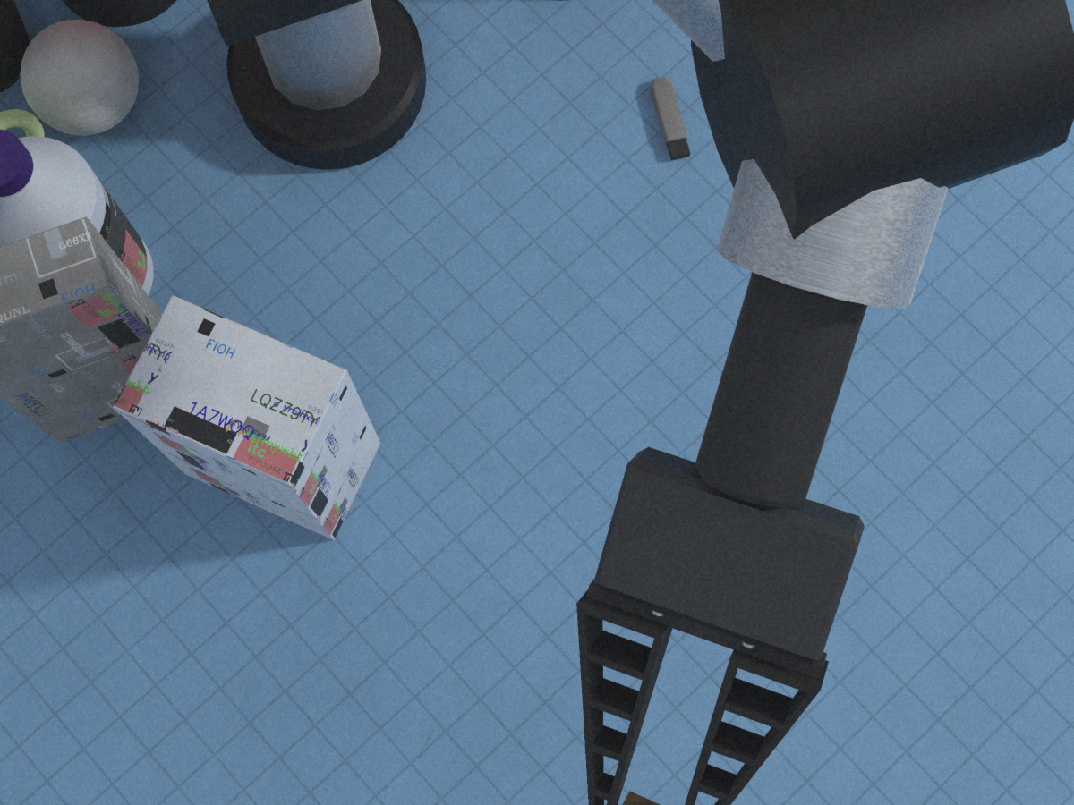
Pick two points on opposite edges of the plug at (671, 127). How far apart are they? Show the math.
True span ~ 5.1 cm
Edges: (658, 78), (680, 157)
Apparent span = sqrt((680 - 658)**2 + (157 - 78)**2) = 82 px
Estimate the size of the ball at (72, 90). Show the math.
True span ~ 6.4 cm
Edges: (54, 127), (104, 27)
Apparent span = sqrt((104 - 54)**2 + (127 - 27)**2) = 112 px
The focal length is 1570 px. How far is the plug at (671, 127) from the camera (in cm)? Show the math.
Distance = focal length * true span / apparent span = 1570 * 5.1 / 82 = 97.6 cm
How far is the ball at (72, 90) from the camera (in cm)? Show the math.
Distance = focal length * true span / apparent span = 1570 * 6.4 / 112 = 89.7 cm
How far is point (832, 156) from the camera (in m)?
0.48
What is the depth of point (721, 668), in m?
0.86
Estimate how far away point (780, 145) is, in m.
0.48
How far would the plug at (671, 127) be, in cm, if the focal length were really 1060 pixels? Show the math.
Distance = focal length * true span / apparent span = 1060 * 5.1 / 82 = 65.9 cm
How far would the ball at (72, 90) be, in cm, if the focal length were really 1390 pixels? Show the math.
Distance = focal length * true span / apparent span = 1390 * 6.4 / 112 = 79.4 cm
